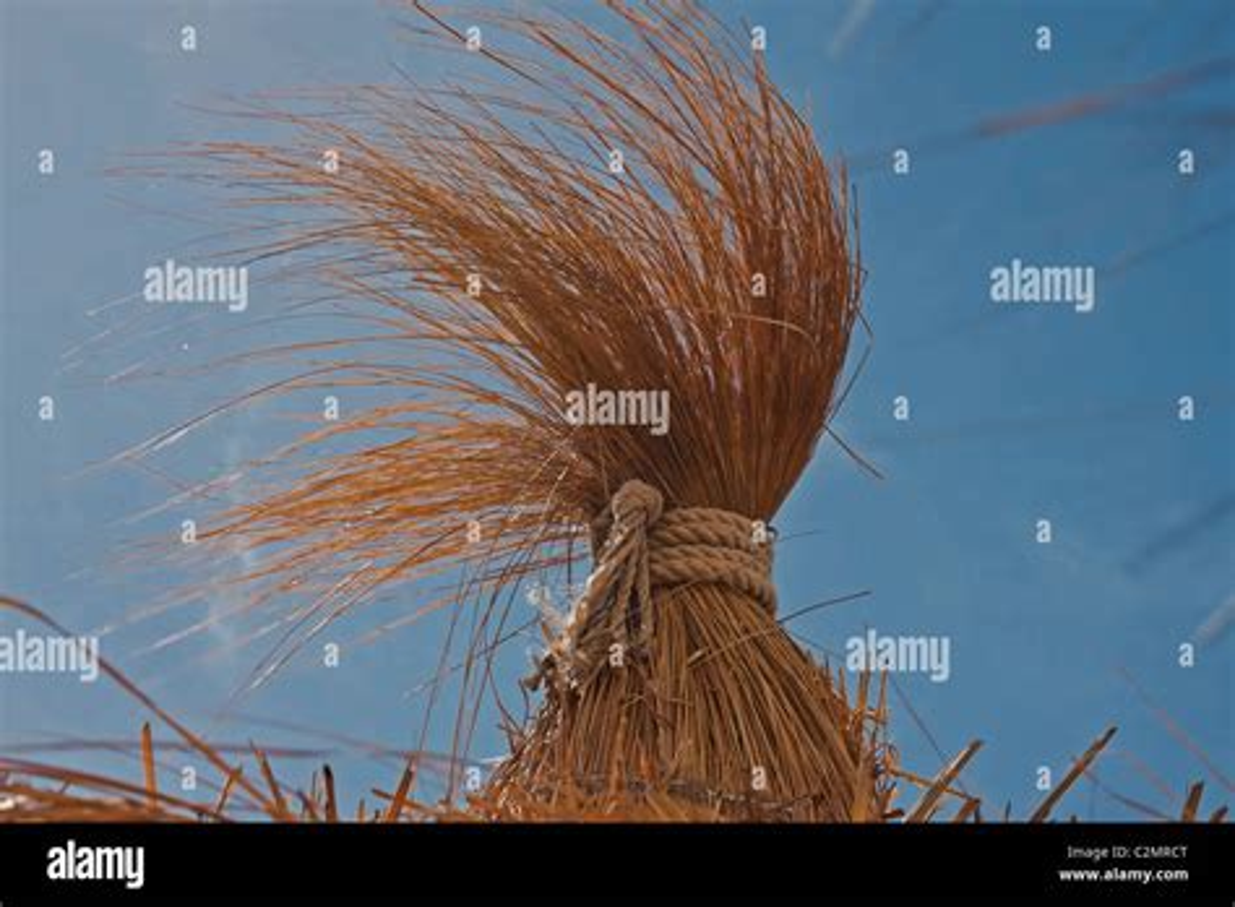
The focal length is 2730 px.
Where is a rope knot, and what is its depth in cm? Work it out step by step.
Location: (650, 566)
Edge pixels: (527, 681), (743, 517)
Apparent span = √((743 - 527)² + (681 - 517)²) = 271 px
True span ≈ 24.0 cm
Depth = focal length × true span / apparent span = 2730 × 24.0 / 271 = 241.8 cm
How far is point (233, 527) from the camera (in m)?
2.509
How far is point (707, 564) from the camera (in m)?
2.408
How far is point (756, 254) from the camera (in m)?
2.490
